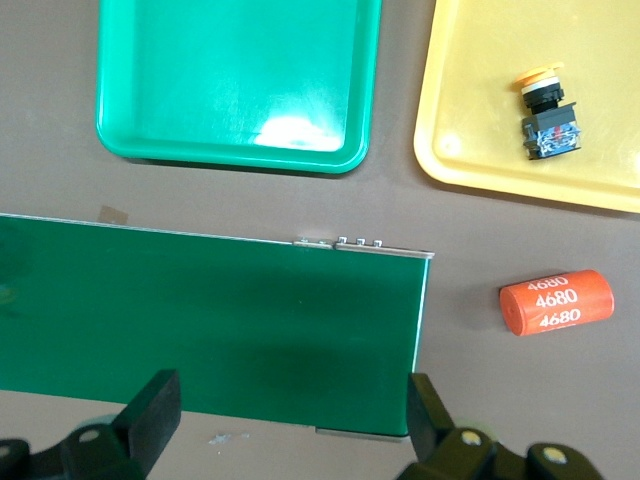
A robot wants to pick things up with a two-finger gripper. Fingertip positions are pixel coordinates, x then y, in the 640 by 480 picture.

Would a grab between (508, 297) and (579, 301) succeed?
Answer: No

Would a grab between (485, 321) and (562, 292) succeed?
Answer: No

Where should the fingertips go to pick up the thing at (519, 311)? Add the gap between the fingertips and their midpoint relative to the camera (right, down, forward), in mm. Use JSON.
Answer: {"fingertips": [[535, 255], [560, 339]], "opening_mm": 86, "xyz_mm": [214, 54, 365]}

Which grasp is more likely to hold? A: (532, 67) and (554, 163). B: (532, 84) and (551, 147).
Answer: A

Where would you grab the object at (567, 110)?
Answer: [[528, 68], [557, 162]]

